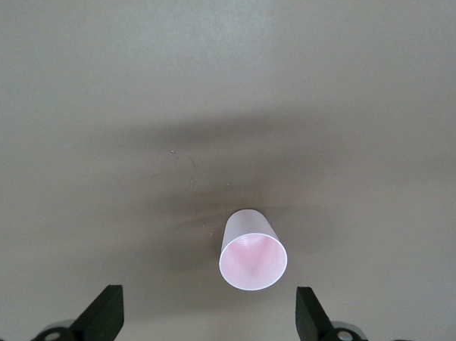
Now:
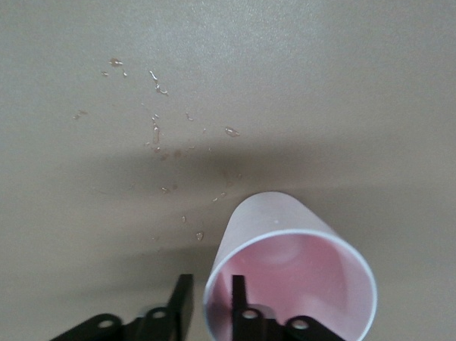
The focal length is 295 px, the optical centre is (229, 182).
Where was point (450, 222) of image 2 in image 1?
[339, 225]
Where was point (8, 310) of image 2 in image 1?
[106, 271]
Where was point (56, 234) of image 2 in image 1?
[136, 232]
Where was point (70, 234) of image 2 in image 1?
[143, 232]
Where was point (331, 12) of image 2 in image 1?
[278, 130]
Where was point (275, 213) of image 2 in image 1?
[249, 226]
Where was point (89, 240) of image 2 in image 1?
[153, 235]
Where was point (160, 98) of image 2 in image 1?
[194, 167]
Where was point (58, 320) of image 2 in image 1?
[133, 277]
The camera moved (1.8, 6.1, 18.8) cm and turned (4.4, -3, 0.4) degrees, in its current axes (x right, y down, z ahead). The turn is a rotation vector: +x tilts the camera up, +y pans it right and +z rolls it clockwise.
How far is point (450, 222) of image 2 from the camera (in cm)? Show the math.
In image 1: (339, 225)
Lens distortion: small
Corrected for the turn = (339, 225) rotated by (-4.4, 3, -0.4) degrees = (359, 249)
Disparity in x = 359 - 450 = -91 px
Pixels from centre = 359 - 229 = 130 px
Depth = (focal length * move right - pixels from centre * move ahead) / disparity = (295 * 1.8 - 130 * 18.8) / (-91) = (531 - 2444) / (-91) = -1913 / (-91) = 21.0 cm
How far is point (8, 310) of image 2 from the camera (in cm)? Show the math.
In image 1: (106, 271)
Lens distortion: small
Corrected for the turn = (106, 271) rotated by (-4.4, 3, -0.4) degrees = (121, 295)
Disparity in x = 121 - 8 = 113 px
Pixels from centre = 121 - 229 = -108 px
Depth = (focal length * move right - pixels from centre * move ahead) / disparity = (295 * 1.8 - (-108) * 18.8) / 113 = (531 - (-2030.4)) / 113 = 2561.4 / 113 = 22.7 cm
